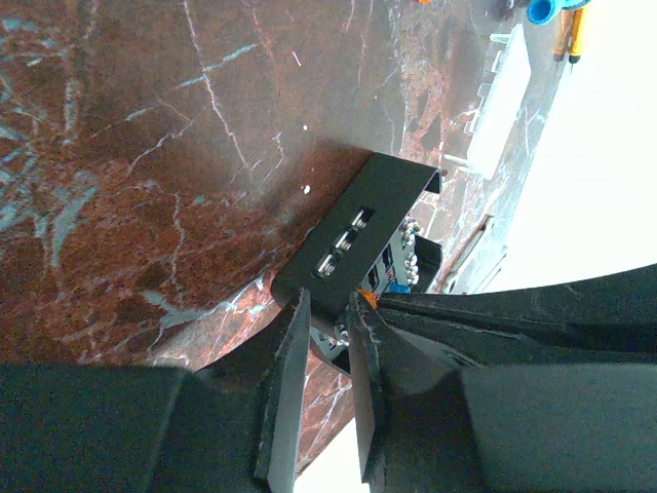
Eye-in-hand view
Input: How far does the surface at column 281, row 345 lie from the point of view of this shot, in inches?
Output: The distance from the camera to the surface at column 281, row 345 is 3.5 in.
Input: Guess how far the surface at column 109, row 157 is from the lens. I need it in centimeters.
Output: Relative to the camera, the surface at column 109, row 157 sits at a depth of 9.1 cm.
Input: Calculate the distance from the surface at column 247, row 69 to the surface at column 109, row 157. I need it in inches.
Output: The surface at column 109, row 157 lies at a distance from the surface at column 247, row 69 of about 1.8 in.
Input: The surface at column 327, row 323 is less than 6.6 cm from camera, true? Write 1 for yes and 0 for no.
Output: 0
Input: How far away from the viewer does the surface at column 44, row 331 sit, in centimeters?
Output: The distance from the camera to the surface at column 44, row 331 is 9.3 cm.
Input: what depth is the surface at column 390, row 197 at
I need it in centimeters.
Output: Seen from the camera, the surface at column 390, row 197 lies at a depth of 17.0 cm.
